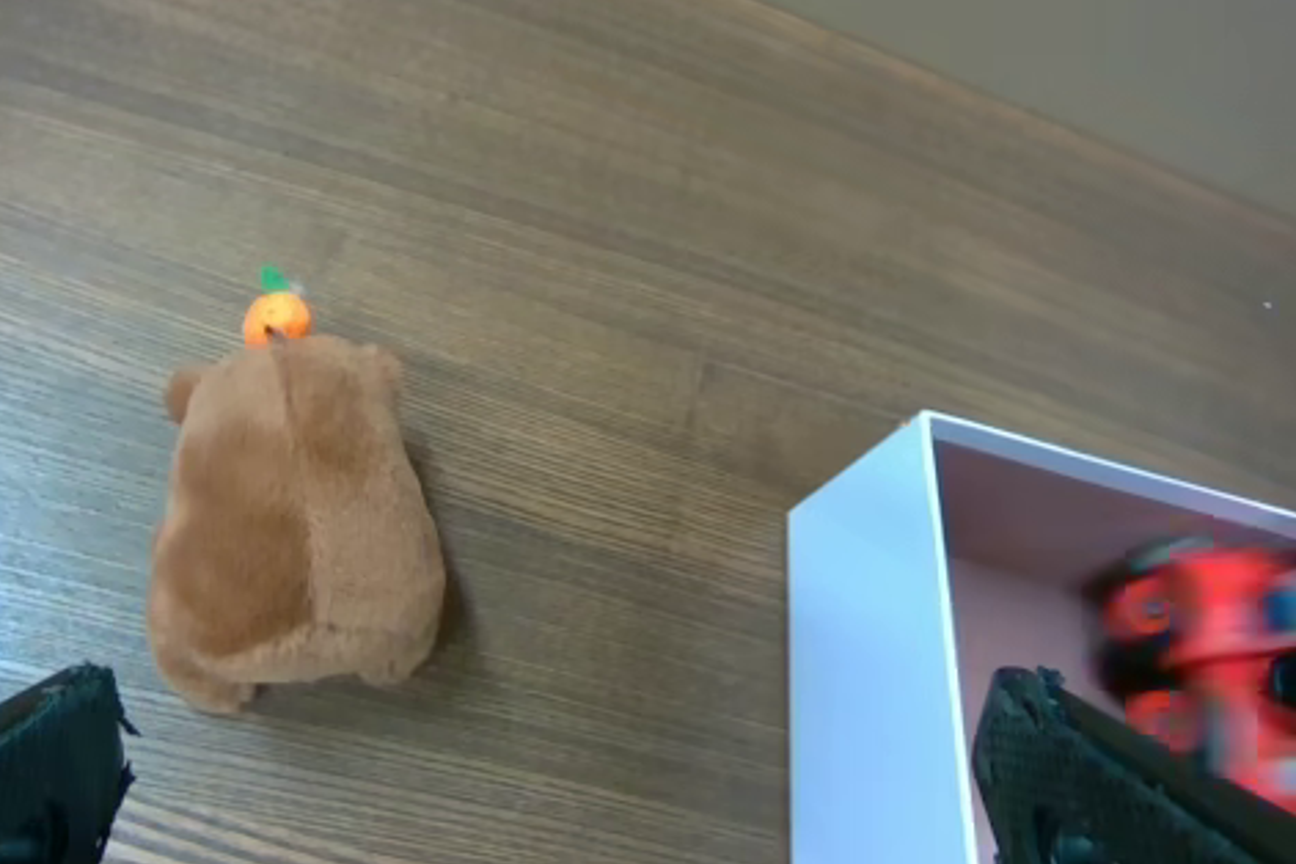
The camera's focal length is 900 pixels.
The plush at (293, 532) — how wide is it in reality? Answer in cm.

Approximately 6.9 cm

Of the container at (857, 670) and the plush at (293, 532), which is a longer way from the camera?

The container

what depth is the truck at (1228, 656) at
Answer in cm.

Approximately 31.3 cm

